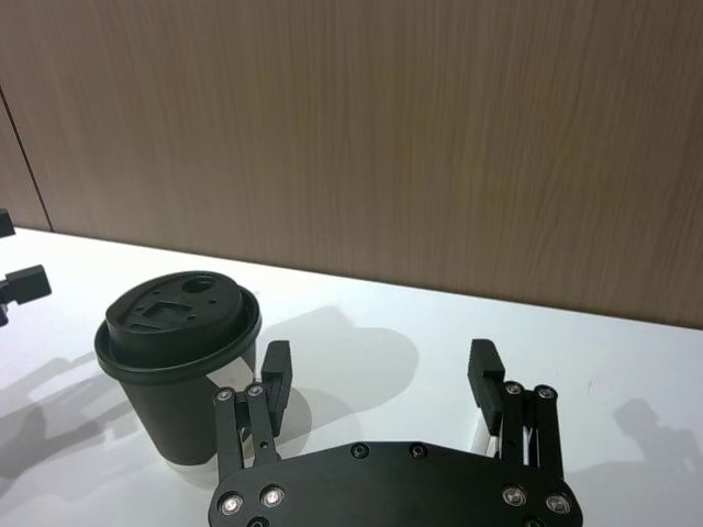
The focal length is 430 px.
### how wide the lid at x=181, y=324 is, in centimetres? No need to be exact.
9

